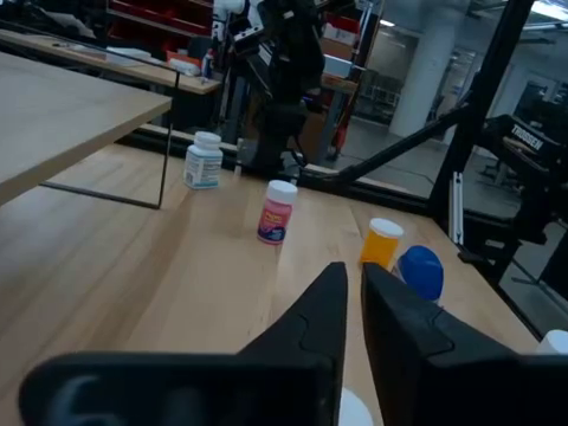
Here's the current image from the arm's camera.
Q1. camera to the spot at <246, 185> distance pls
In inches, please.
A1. 27.2 in

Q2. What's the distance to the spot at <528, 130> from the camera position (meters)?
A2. 0.680 m

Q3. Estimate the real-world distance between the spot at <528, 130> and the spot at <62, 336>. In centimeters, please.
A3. 77.5 cm

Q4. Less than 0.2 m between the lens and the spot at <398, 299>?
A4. Yes

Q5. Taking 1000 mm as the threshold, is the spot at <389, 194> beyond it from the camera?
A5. No

